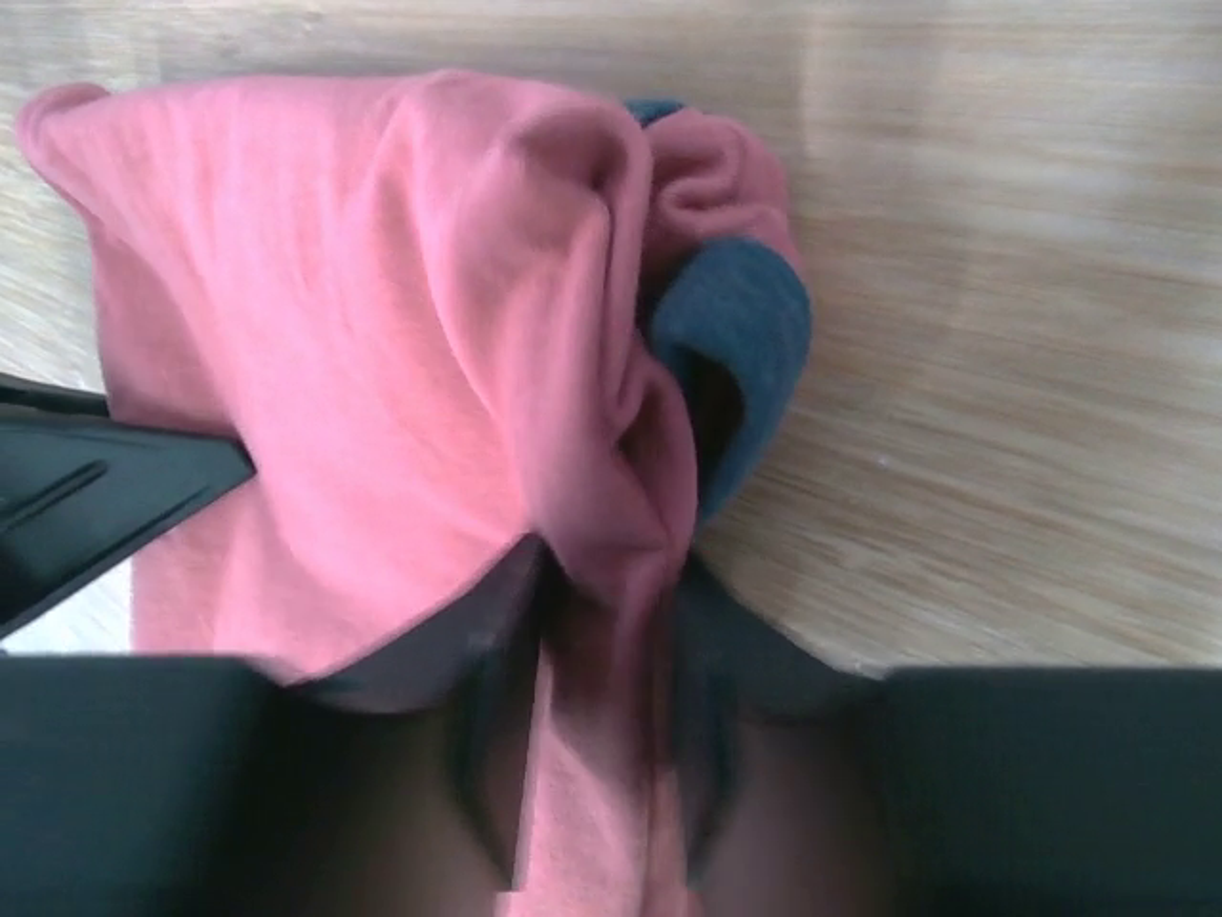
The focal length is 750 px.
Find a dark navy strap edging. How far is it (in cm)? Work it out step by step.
Position in the image: (736, 306)
Endpoints: (707, 243), (765, 447)
Span in pixels = sqrt((765 - 707)^2 + (447 - 243)^2) = 212 px
Real span: about 3.3 cm
Distance = focal length * real span / span in pixels = 750 * 3.3 / 212 = 11.7 cm
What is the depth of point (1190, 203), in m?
0.09
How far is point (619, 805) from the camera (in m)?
0.14
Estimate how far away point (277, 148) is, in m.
0.16
